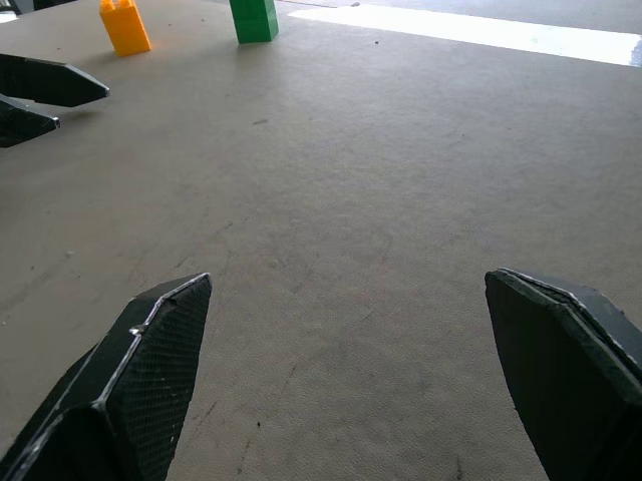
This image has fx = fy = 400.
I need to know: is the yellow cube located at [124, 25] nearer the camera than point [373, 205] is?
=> no
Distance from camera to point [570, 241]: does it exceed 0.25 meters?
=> no
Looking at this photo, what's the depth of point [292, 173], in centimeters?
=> 20.1 centimeters
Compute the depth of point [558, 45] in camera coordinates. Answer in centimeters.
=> 27.4 centimeters
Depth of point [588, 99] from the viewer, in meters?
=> 0.217 meters
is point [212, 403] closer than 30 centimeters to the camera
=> yes
